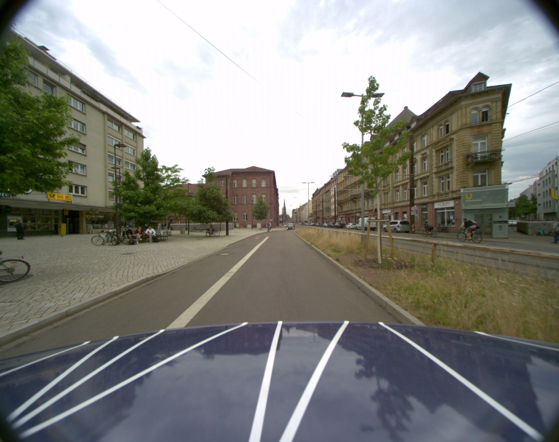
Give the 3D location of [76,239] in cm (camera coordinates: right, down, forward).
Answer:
(-1970, 157, 1894)

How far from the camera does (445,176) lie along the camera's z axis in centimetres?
2463

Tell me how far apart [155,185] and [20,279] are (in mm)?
11535

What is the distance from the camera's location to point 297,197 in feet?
214

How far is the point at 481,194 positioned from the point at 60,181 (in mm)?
27315

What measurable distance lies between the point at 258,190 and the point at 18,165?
53.5m

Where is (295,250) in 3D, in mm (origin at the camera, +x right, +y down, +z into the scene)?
(921, 1620, 11834)

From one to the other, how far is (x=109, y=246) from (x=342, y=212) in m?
63.7

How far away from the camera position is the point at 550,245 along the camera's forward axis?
12791 millimetres

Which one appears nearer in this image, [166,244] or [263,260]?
[263,260]

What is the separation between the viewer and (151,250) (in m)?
12.4

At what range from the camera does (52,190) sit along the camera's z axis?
6.06 metres

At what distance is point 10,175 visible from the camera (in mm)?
4823

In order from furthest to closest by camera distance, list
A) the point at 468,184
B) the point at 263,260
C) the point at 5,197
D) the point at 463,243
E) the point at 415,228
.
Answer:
the point at 415,228 > the point at 468,184 > the point at 463,243 > the point at 263,260 > the point at 5,197

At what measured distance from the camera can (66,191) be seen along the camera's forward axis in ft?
20.7

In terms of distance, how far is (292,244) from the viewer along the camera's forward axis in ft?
47.8

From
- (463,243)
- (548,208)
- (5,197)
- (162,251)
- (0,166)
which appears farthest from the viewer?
(548,208)

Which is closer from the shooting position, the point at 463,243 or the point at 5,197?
the point at 5,197

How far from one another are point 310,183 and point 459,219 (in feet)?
68.6

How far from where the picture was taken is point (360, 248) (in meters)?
9.86

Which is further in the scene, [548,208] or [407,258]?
[548,208]

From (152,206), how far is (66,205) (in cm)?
1368

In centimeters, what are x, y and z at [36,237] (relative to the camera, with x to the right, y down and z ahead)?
(-2414, 144, 1939)
